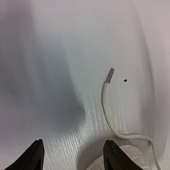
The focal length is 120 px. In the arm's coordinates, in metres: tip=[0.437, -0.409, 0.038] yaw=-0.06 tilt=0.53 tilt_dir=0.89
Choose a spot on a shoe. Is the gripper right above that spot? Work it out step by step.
Shoe: pixel (136, 152)
Spot straight below the gripper: (66, 131)
Gap right in the picture ≈ 0.084 m
Gap up in the picture ≈ -0.038 m
Picture right, in the arm's axes = (cos(yaw), sin(yaw)) = (cos(-0.06), sin(-0.06)) = (0.998, -0.060)
Picture up, in the arm's axes = (-sin(yaw), cos(yaw)) = (0.060, 0.998)
Move = gap right × picture right + gap up × picture up = 0.084 × (0.998, -0.060) + (-0.038) × (0.060, 0.998) = (0.082, -0.043) m
New position = tip + move = (0.437, -0.409) + (0.082, -0.043) = (0.519, -0.452) m
Length of the move = √(0.082² + (-0.043)²) = 0.093 m
Lined up (within 0.02 m)? 0.093 ≥ 0.02, so no
